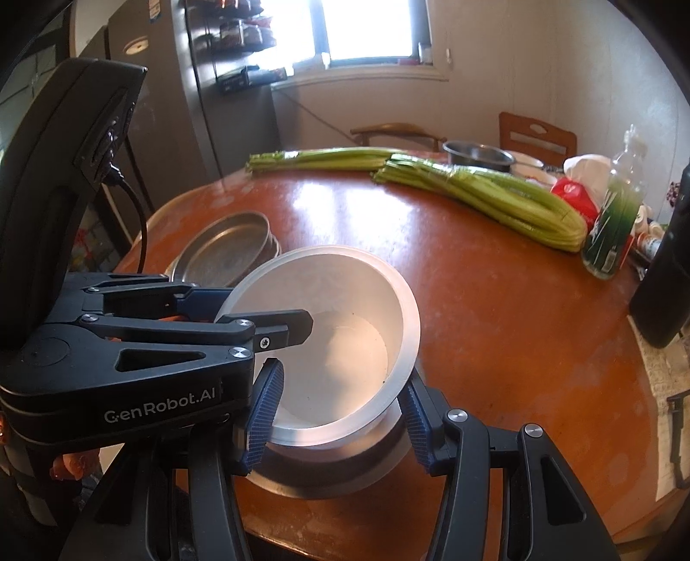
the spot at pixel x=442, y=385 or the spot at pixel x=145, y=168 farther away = spot at pixel x=145, y=168
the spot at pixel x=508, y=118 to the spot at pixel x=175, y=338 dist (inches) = 52
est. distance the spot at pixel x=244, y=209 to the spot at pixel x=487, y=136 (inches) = 50
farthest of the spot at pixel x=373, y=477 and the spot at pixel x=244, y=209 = spot at pixel x=244, y=209
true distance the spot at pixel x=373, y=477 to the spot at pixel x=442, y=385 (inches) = 4
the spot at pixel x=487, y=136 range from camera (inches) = 41
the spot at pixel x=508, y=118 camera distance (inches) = 31
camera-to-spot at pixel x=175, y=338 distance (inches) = 3
